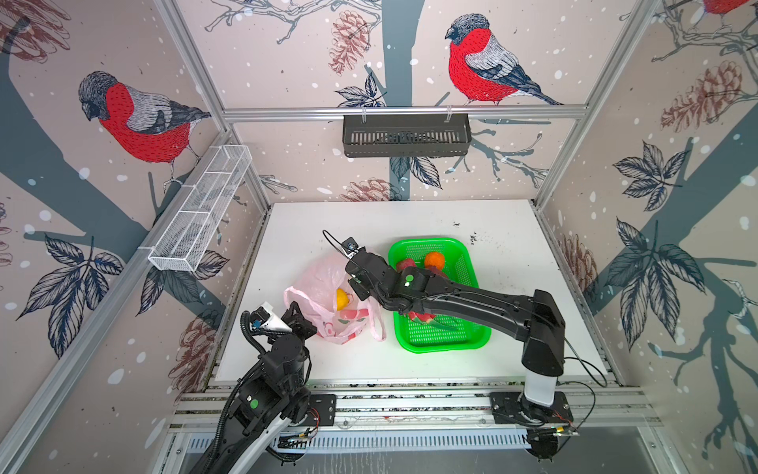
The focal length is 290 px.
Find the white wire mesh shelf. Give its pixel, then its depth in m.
(197, 211), 0.797 m
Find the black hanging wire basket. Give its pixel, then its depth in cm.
(387, 135), 110.4 cm
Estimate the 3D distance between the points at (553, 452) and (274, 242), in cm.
105.6
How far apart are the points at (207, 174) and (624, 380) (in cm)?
135.8
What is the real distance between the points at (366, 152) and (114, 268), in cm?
69.6
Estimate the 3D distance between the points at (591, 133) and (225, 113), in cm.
124.8
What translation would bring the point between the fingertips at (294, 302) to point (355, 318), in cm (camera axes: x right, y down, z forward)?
15.2, 6.4, 6.6
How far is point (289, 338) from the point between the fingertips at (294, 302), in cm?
19.2
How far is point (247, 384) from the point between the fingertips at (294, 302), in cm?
22.5
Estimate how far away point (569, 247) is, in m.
1.09
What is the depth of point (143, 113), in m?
0.69
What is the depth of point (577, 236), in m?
1.03
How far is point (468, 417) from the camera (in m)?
0.73
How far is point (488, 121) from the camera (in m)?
1.02
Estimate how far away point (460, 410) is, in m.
0.76
